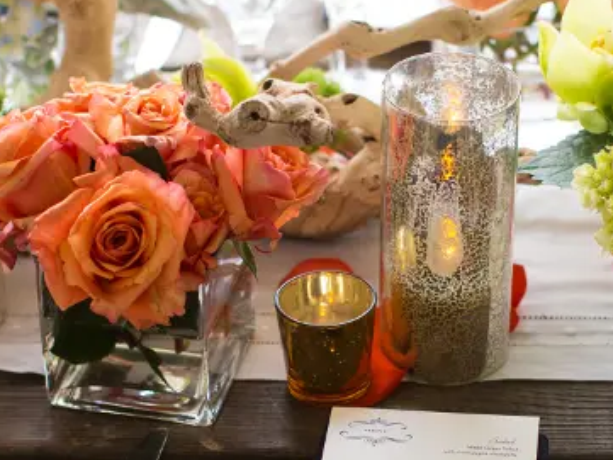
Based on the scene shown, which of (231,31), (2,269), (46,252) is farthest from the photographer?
(231,31)

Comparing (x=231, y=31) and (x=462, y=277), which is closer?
(x=462, y=277)

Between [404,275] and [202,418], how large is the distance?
18 centimetres

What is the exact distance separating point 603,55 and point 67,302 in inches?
15.8

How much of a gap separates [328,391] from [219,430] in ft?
0.28

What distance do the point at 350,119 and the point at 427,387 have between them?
0.89 ft

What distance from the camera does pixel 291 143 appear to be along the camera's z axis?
1.09 metres

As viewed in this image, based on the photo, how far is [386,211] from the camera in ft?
3.78

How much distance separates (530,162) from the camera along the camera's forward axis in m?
1.10

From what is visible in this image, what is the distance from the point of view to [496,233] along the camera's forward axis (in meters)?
1.13

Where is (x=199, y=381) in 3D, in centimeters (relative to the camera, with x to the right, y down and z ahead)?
(-8, 11, 114)

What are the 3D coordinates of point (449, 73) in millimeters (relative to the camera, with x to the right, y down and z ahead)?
(105, -114, 1136)

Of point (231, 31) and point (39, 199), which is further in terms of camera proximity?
point (231, 31)

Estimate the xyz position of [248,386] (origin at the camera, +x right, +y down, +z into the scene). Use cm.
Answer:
(-4, 12, 119)

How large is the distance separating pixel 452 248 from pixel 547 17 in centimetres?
56

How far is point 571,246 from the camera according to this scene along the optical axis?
1.38m

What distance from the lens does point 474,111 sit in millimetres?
1113

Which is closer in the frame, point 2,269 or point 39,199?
point 39,199

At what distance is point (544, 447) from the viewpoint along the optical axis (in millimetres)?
1070

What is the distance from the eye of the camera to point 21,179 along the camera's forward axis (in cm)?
108

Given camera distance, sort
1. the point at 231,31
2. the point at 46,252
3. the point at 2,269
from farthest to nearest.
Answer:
1. the point at 231,31
2. the point at 2,269
3. the point at 46,252

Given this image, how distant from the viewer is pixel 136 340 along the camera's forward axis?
3.72 ft

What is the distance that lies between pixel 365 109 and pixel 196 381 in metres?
0.32
